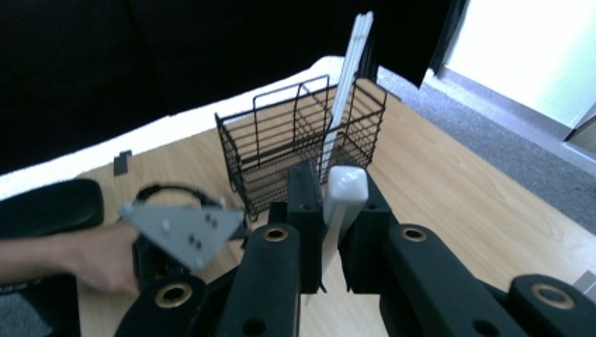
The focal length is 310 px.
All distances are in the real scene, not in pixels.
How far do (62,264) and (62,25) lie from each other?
2.985ft

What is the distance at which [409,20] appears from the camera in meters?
1.306

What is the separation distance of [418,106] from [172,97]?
126.3 cm

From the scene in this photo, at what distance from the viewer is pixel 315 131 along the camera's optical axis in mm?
554

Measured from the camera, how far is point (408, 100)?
5.652ft

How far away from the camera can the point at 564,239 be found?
15.70 inches

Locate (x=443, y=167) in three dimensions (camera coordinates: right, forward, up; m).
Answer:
(0.236, 0.492, 0.000)

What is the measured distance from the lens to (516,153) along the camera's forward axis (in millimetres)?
1420

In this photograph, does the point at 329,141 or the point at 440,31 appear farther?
the point at 440,31

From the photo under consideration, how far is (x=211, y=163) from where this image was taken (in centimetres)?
50.1

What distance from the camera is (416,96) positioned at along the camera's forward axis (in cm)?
175.6

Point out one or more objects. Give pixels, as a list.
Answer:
- black wire basket (302, 141)

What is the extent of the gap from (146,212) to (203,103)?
1.247 metres

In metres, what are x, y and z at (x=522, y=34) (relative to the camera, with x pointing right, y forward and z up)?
(1.073, 1.446, 0.639)

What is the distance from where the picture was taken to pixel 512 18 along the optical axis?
1453mm

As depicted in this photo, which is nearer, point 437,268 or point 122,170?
point 437,268

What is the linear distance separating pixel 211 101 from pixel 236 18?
0.373m

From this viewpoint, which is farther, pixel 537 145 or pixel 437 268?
pixel 537 145
